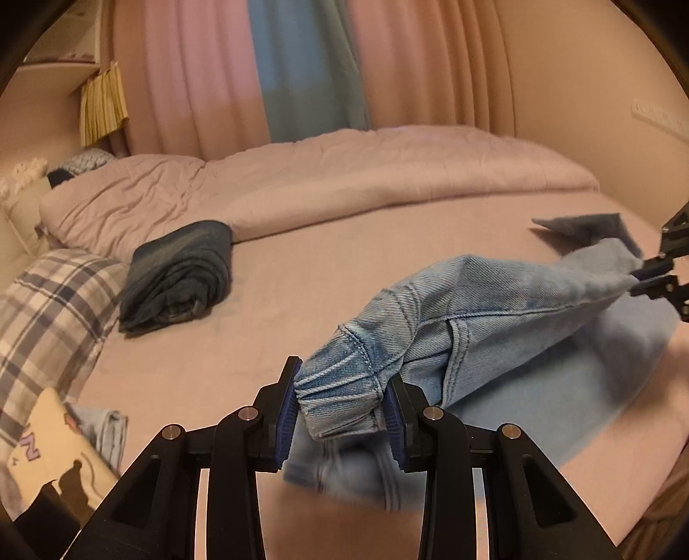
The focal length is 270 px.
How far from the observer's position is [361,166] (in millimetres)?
573

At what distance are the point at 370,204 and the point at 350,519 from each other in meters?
0.523

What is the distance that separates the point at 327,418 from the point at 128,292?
0.394 meters

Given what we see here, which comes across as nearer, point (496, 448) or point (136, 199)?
point (496, 448)

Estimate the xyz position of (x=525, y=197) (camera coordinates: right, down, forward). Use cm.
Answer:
(45.8, -23.9, 52.9)

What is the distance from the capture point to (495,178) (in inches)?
21.20

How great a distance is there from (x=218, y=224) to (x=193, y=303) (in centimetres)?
19.3

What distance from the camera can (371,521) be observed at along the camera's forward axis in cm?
13.5

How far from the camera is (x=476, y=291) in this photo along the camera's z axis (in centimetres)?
11.3

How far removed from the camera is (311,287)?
14.33 inches

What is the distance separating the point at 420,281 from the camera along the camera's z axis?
0.358 feet

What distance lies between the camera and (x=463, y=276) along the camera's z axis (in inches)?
4.39

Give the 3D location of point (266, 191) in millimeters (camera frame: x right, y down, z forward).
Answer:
(-165, -212, 522)

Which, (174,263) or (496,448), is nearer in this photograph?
(496,448)

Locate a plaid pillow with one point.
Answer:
(46,310)

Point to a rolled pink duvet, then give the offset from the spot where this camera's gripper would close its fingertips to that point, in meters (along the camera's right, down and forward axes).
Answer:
(344, 172), offset (0.001, -0.294, 0.410)

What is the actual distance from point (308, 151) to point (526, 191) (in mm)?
730

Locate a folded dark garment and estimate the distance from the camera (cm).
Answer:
(181, 272), 32.3 cm

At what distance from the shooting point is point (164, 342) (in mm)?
310

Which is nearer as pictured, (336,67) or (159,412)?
(159,412)
